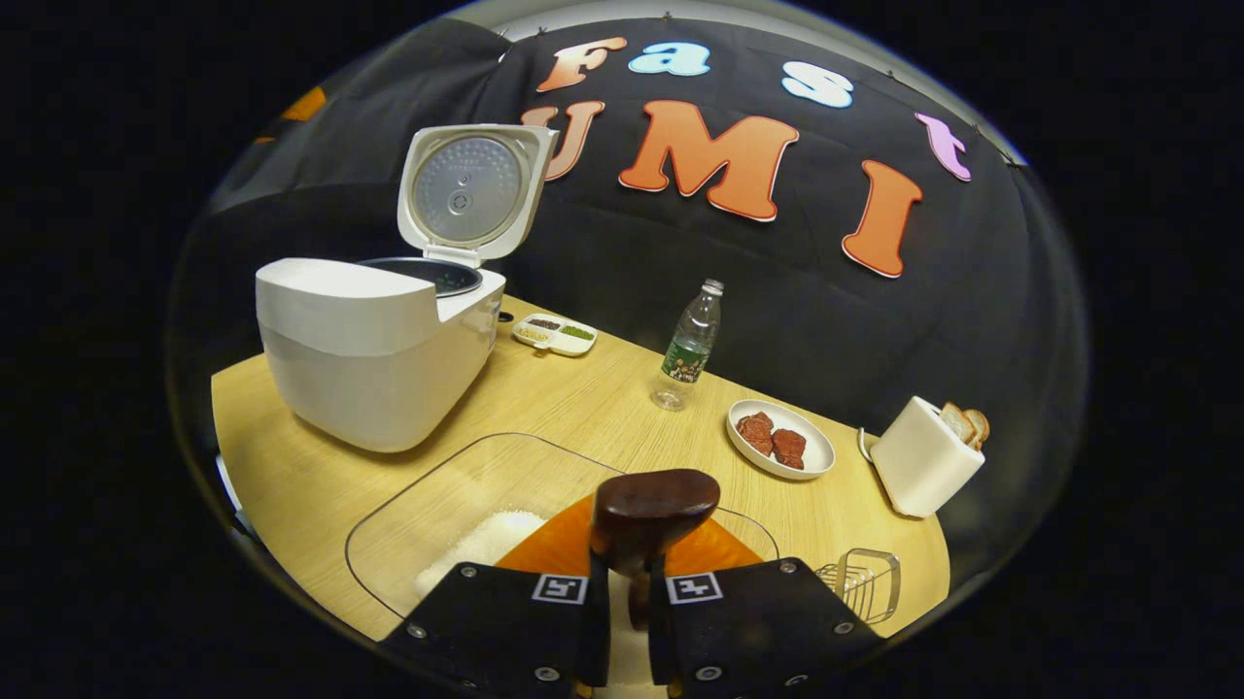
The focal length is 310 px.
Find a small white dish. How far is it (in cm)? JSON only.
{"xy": [788, 420], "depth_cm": 46.7}
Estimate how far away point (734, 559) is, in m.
0.08
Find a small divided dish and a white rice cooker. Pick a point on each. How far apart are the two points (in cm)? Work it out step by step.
Small divided dish: at (537, 331), depth ≈ 60.5 cm
White rice cooker: at (377, 326), depth ≈ 14.5 cm
Offset in the image plane ≈ 4.2 cm
Depth offset = 60.5 - 14.5 = 46.0 cm
Distance = √(offset in the image plane² + depth offset²) = √(4.2² + 46.0²) = 46.2 cm
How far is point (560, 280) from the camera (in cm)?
76.2
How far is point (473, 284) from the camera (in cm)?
29.8
